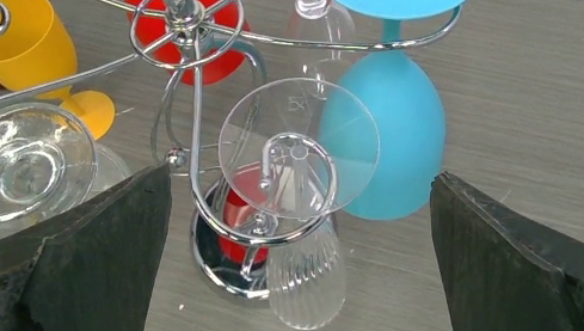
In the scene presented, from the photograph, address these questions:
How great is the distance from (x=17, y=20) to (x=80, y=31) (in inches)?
7.44

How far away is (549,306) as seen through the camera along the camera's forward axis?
7.7 centimetres

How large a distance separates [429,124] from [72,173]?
19.0 centimetres

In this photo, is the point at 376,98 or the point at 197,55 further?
the point at 376,98

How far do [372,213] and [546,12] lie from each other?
46.1cm

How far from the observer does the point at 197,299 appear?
0.514 meters

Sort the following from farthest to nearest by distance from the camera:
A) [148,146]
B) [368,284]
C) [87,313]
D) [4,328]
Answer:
[148,146], [368,284], [87,313], [4,328]

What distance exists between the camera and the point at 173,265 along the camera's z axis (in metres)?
0.529

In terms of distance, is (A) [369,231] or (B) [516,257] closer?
(B) [516,257]

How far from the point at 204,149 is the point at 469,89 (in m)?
0.314

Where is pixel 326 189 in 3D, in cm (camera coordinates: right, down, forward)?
(1.3, 0.8, 18.7)

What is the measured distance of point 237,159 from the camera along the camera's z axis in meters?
0.195

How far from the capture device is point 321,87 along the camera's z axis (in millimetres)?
204

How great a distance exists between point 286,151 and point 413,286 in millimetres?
351

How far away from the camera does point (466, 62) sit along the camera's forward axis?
609 millimetres

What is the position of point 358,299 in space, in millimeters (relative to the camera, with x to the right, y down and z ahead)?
(64, 126, 502)

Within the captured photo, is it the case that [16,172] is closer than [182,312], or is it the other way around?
[16,172]

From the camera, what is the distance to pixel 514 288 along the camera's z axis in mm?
90

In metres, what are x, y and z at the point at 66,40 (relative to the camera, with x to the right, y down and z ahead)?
(-0.217, -0.121, 0.493)

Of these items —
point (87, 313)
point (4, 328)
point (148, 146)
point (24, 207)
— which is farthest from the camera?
point (148, 146)

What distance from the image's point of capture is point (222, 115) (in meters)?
0.601

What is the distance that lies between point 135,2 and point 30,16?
206mm

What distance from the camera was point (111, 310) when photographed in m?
0.110
